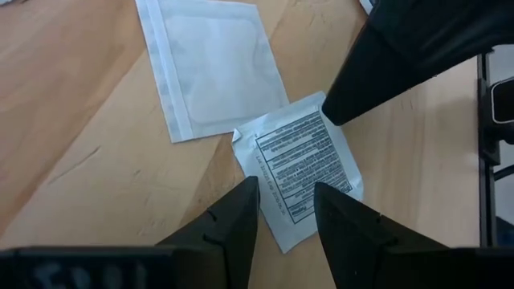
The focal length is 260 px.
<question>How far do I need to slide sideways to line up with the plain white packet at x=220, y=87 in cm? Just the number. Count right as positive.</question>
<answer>-2.7</answer>
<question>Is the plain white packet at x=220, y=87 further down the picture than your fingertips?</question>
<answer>no</answer>
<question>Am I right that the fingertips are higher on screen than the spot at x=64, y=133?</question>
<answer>no</answer>
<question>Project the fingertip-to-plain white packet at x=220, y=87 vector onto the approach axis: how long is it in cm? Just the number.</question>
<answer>1.9</answer>
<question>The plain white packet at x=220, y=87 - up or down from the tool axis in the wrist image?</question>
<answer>up</answer>
